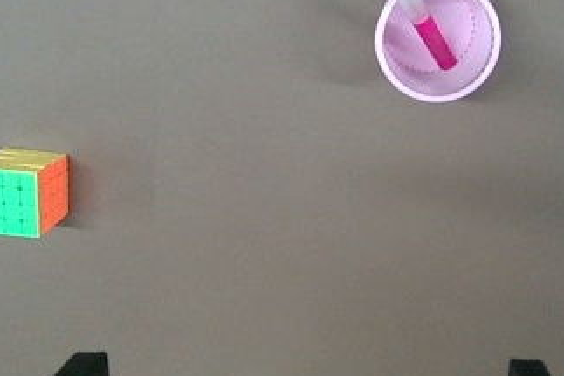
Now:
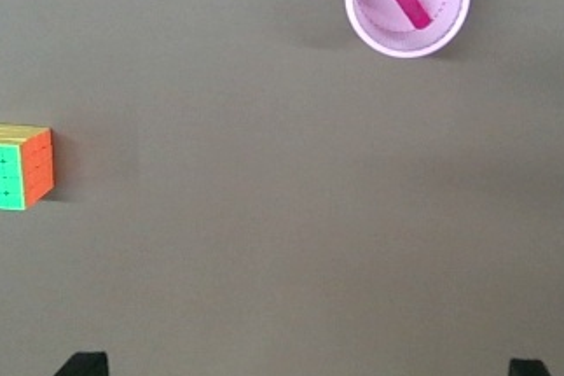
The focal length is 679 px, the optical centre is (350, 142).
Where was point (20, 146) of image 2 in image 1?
[37, 173]
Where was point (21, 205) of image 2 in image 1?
[36, 233]
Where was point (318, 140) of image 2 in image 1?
[337, 177]
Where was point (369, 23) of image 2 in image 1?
[397, 65]
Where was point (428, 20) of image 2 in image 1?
[454, 62]
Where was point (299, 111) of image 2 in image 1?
[319, 146]
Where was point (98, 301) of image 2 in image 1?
[107, 330]
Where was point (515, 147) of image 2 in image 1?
[536, 191]
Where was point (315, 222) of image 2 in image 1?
[330, 259]
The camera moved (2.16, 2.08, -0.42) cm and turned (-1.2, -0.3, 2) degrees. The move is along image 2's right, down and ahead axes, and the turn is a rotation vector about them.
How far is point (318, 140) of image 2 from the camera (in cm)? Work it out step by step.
Same point in image 1: (337, 177)
Lens distortion: small
Corrected for the turn = (337, 177) rotated by (1.2, 0.3, -2) degrees = (342, 163)
Disparity in x = 342 - 318 = 24 px
Pixels from centre = 342 - 350 = -8 px
Depth = (focal length · move right - pixels from centre · move ahead) / disparity = (679 · 2.16 - (-8) · (-0.42)) / 24 = (1466.64 - 3.36) / 24 = 1463.28 / 24 = 61.0 cm
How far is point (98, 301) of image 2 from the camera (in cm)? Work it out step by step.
Same point in image 1: (107, 330)
Lens distortion: small
Corrected for the turn = (107, 330) rotated by (1.2, 0.3, -2) degrees = (119, 323)
Disparity in y = 323 - 301 = 22 px
Pixels from centre = 323 - 142 = 181 px
Depth = (focal length · move down - pixels from centre · move ahead) / disparity = (679 · 2.08 - 181 · (-0.42)) / 22 = (1412.32 - (-76.02)) / 22 = 1488.34 / 22 = 67.7 cm
